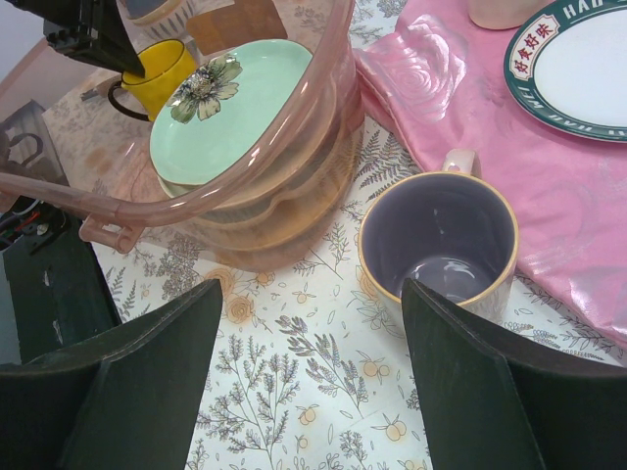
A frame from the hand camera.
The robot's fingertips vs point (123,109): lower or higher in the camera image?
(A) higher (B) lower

(B)

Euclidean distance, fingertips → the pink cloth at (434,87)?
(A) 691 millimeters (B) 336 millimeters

(B)

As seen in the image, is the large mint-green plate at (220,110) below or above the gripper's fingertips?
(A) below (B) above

(B)

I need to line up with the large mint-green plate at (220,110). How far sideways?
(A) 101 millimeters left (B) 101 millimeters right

(A)

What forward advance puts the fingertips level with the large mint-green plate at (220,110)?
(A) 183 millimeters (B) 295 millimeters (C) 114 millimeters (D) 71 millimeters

(B)

